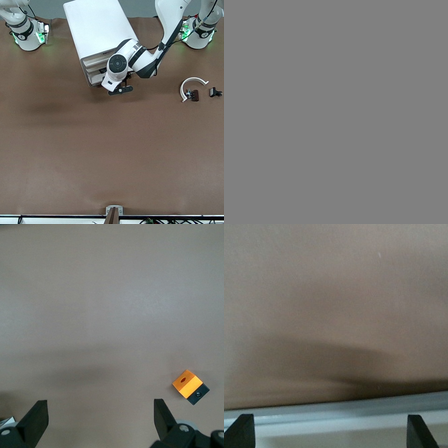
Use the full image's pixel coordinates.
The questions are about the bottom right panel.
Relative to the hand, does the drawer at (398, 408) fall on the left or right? Right
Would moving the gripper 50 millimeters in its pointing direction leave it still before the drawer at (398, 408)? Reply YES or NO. NO
